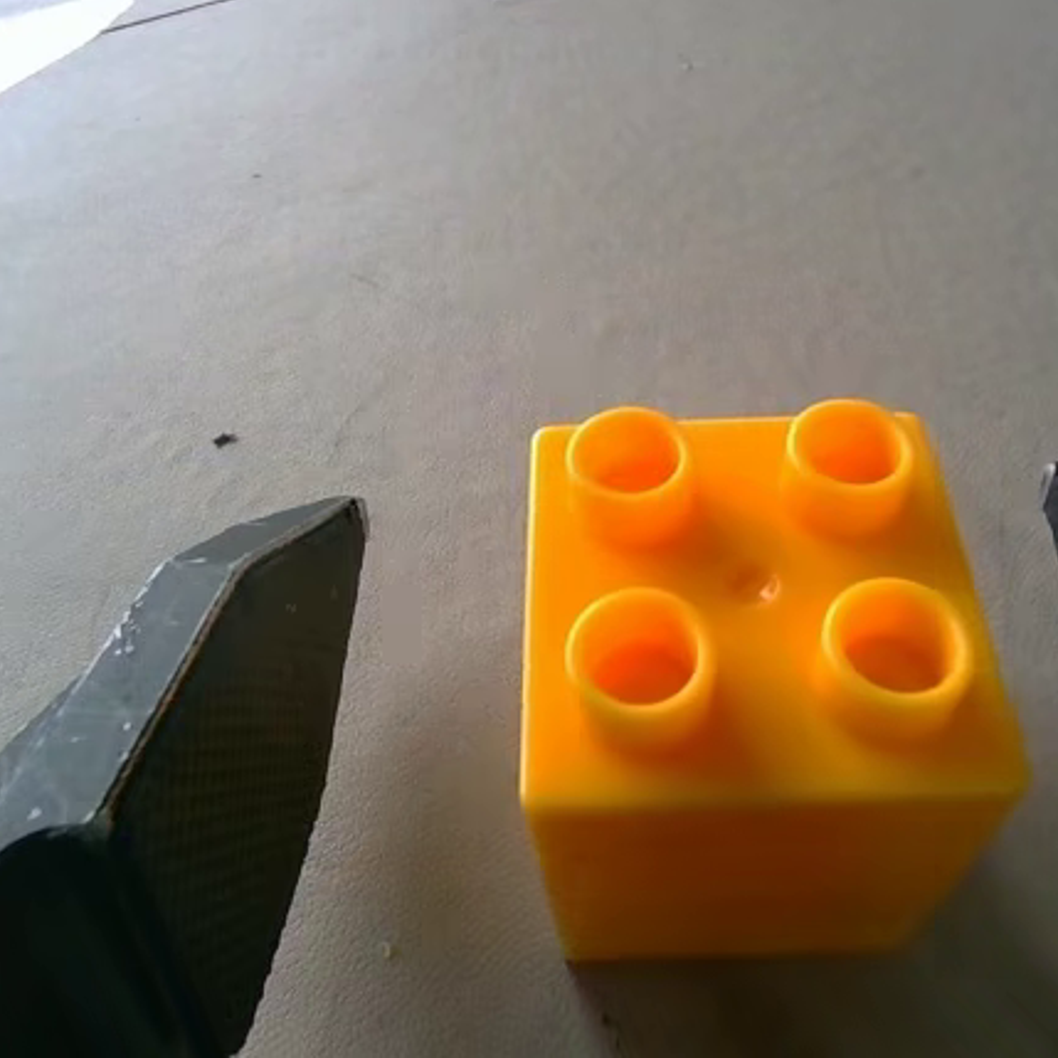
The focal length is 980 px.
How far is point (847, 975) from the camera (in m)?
0.088
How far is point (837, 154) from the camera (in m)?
0.170
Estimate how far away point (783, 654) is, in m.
0.073
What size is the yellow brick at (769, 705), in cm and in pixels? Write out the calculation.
Real size ≈ 4.9 cm
Endpoints: (758, 417), (780, 954)
Size in the image = √((780 - 758)² + (954 - 417)²) = 537 px
